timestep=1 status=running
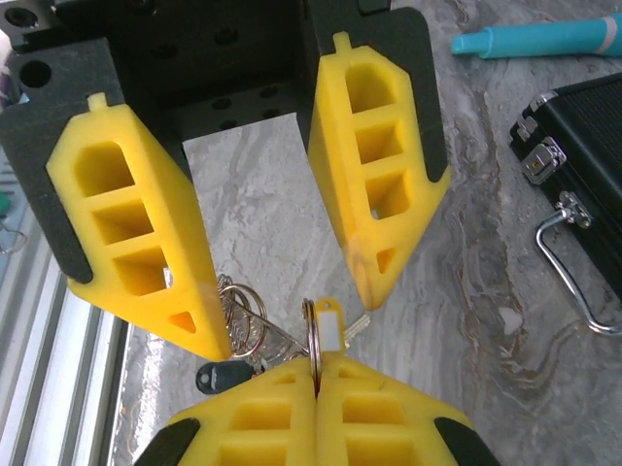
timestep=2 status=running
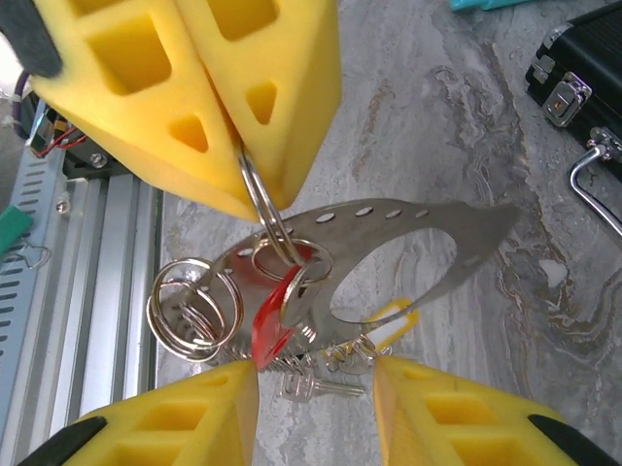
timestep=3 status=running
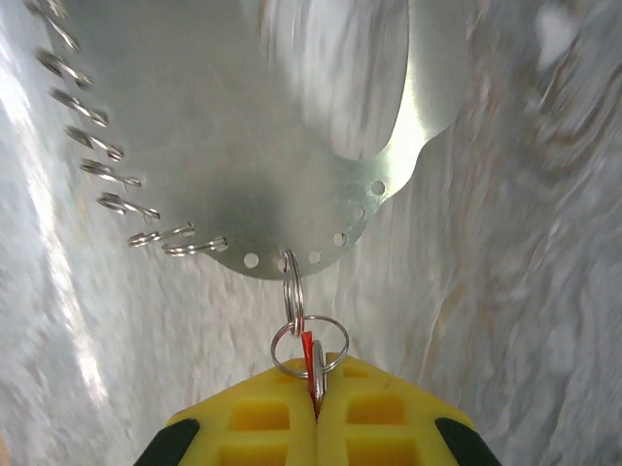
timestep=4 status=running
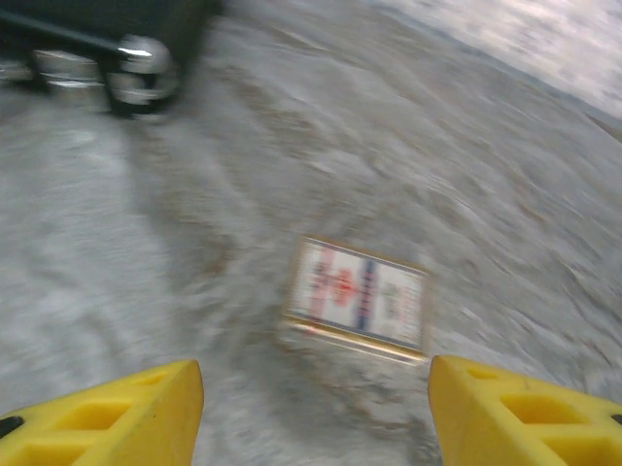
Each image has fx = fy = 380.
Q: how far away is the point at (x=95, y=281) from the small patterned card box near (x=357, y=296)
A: ~151 mm
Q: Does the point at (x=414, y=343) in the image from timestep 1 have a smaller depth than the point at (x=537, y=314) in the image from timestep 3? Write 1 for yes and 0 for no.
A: 0
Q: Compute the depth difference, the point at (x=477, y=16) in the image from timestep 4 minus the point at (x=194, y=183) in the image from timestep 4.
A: ~151 mm
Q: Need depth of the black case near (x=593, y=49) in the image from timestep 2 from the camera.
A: ~284 mm
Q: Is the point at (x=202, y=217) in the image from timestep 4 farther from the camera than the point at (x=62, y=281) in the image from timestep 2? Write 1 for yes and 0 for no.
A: 0
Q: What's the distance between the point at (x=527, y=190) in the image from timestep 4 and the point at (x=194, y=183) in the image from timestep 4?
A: ~282 mm
